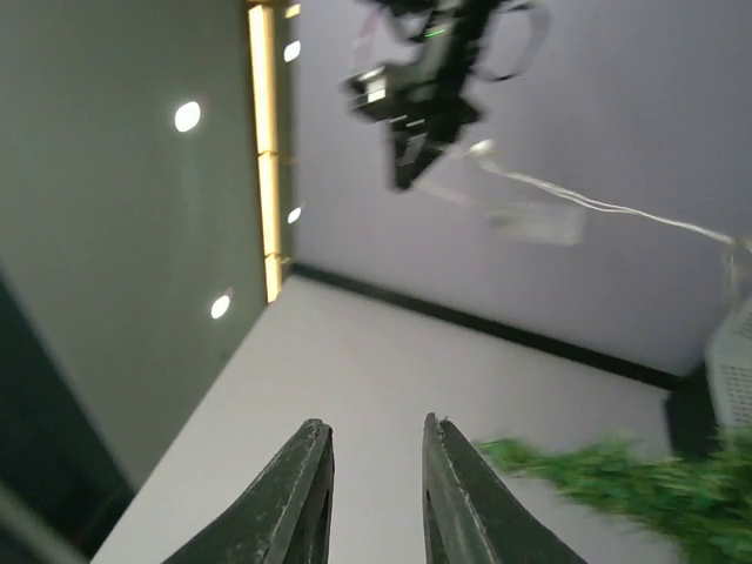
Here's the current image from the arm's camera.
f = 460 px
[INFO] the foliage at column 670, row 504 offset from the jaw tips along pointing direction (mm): 117
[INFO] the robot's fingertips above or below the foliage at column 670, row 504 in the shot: above
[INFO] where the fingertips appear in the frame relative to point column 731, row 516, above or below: above
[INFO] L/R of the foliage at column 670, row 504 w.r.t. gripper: right
